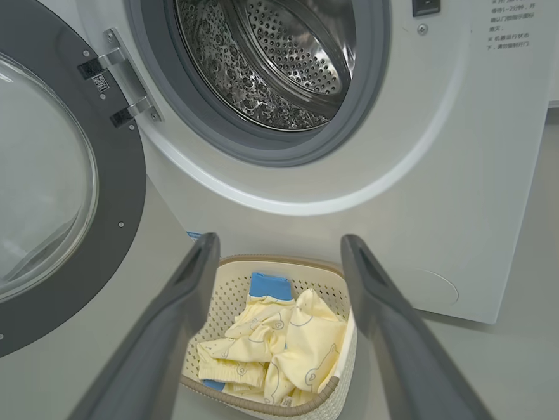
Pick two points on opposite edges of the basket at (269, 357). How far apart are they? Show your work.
Physical size: about 22.6 cm
Edges: (255, 416), (295, 258)
Apparent size = sqrt((295 - 255)^2 + (416 - 258)^2) = 163 px
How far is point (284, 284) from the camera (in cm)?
52.0
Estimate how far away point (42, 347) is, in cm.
70.1
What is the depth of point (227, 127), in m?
0.464
